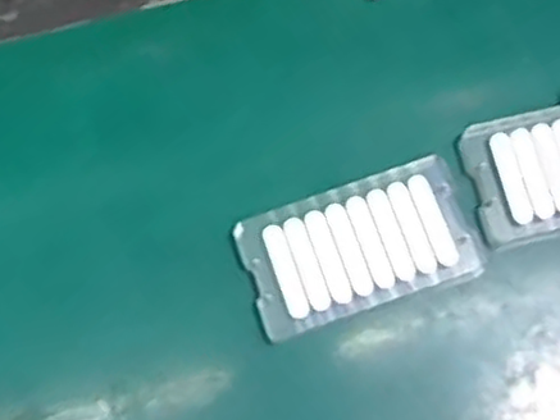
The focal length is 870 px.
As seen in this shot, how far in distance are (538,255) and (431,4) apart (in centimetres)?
16.4

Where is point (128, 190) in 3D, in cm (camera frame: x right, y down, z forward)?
(-8.6, -1.1, 49.7)

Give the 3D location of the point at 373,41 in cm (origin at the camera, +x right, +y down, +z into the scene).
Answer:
(5.5, -10.0, 51.2)

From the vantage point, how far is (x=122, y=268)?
488mm

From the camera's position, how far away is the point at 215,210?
49.6 cm

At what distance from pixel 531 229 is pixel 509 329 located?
2.18 inches

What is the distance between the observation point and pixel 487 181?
18.72 inches

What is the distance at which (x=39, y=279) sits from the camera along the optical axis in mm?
484

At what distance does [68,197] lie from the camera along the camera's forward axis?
49.5 centimetres

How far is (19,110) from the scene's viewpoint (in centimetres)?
50.6

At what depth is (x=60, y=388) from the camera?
0.470m

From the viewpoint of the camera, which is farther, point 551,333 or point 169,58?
point 169,58

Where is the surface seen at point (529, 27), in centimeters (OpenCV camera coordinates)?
(15.6, -11.4, 53.6)

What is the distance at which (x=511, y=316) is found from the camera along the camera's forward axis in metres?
0.460

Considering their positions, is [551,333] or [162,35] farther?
[162,35]

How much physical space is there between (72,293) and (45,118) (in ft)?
0.340

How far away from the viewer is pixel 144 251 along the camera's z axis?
0.490 m

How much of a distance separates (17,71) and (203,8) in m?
0.115

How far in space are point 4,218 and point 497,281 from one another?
0.275 metres

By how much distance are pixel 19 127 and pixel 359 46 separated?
0.665ft
